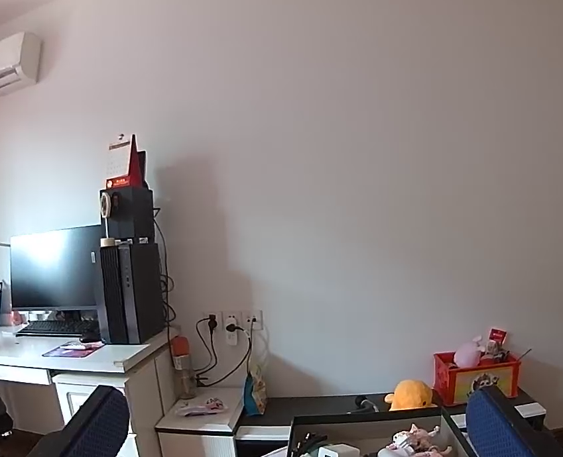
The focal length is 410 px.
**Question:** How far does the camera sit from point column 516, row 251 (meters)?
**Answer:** 1.59 m.

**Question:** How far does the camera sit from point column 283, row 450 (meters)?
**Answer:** 0.64 m.

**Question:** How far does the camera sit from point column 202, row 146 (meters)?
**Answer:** 1.74 m.

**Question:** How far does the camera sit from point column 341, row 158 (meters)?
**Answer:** 1.68 m.

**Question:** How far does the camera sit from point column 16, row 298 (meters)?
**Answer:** 1.62 m.

